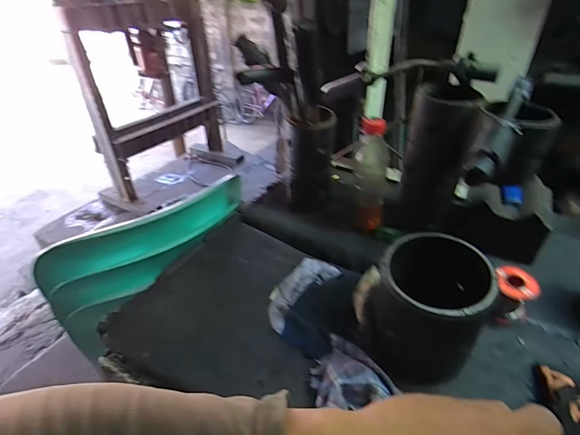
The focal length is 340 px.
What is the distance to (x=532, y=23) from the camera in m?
0.585

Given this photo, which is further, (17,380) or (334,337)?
(17,380)

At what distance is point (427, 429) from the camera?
0.166m

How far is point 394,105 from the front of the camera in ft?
2.135

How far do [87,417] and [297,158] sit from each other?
0.466 meters

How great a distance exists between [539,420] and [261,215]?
1.676 feet

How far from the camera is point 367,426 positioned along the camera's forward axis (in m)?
0.166

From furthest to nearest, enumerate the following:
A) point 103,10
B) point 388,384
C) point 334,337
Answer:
point 103,10, point 334,337, point 388,384

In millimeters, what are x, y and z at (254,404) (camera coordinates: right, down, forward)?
(-19, 102, 187)

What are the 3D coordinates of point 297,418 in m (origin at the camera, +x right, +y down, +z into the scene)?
(0.004, 0.103, 0.175)

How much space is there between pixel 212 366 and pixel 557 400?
0.369 metres

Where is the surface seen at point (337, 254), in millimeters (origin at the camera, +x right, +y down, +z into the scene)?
(79, 61, 556)

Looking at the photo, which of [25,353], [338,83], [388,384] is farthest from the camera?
[25,353]

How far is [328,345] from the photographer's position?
0.406 meters

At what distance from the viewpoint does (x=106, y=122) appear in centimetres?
239.9

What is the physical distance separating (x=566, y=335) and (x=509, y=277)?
3.68 inches

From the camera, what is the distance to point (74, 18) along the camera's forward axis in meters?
2.085

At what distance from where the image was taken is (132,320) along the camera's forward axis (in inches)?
17.98

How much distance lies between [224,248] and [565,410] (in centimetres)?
46.5

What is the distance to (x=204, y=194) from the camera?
23.40 inches

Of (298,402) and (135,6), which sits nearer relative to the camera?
(298,402)

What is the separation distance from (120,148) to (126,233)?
2.330 m

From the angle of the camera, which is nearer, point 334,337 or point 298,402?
point 298,402
